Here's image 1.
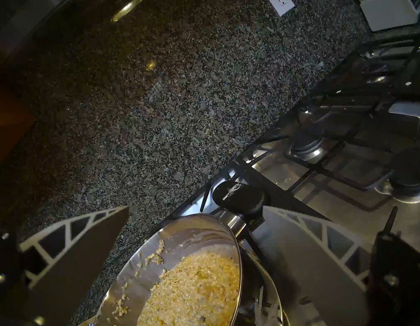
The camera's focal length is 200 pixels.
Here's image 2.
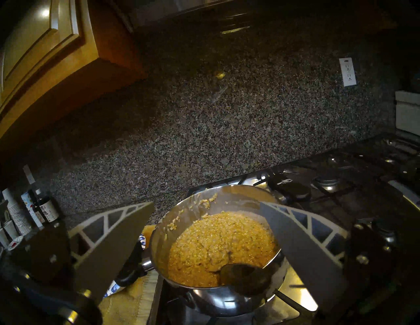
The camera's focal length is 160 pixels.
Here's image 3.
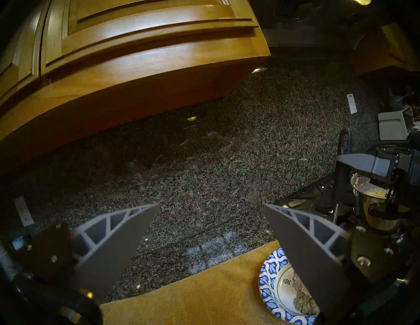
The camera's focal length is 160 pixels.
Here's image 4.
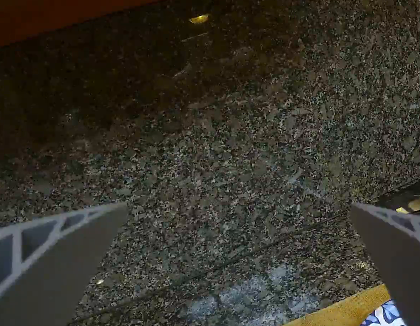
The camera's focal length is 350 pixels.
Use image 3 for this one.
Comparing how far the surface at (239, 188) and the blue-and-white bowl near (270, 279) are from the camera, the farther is the surface at (239, 188).
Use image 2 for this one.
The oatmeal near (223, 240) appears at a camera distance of 261 millimeters.
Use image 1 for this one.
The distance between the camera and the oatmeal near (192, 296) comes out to 230 millimeters.
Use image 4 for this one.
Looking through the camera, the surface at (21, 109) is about 510 millimeters away.
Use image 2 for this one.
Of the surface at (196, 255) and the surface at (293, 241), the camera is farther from the surface at (196, 255).
